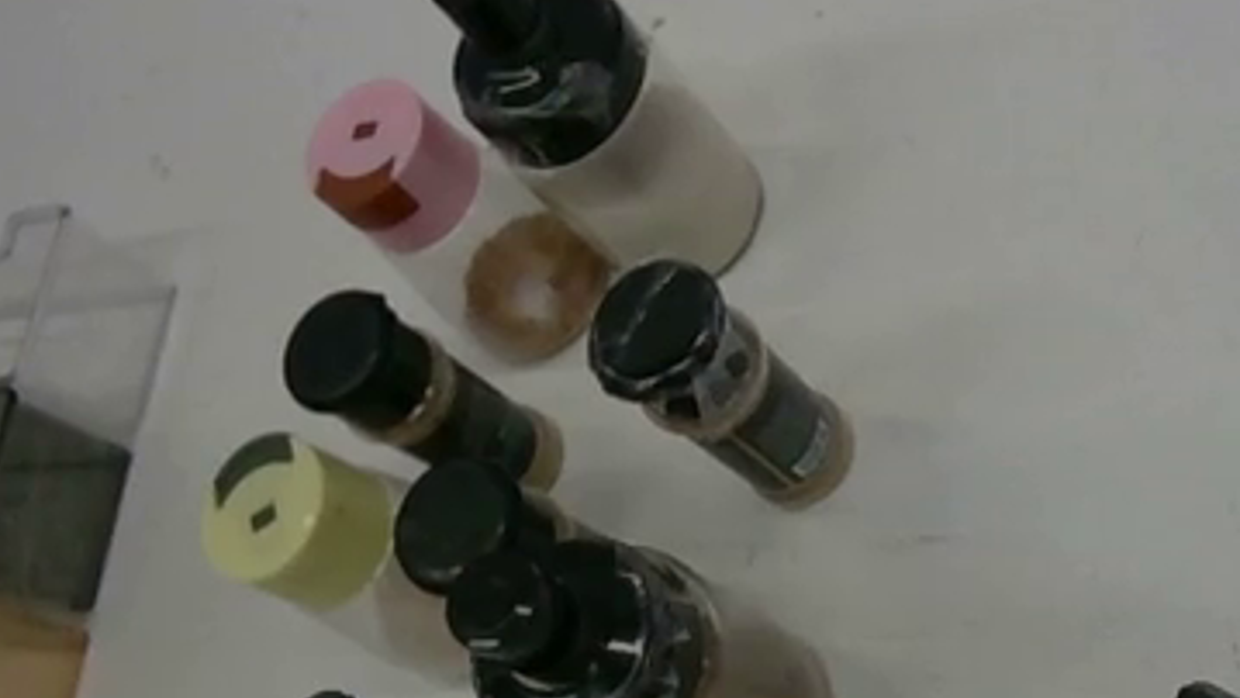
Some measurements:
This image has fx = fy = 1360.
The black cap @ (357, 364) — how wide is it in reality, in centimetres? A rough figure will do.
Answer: 4 centimetres
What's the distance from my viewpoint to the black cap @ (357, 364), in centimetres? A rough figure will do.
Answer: 40 centimetres
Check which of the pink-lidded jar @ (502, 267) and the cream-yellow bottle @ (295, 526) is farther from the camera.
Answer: the pink-lidded jar
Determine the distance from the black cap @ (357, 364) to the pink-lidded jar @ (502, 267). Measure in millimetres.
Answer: 81 millimetres
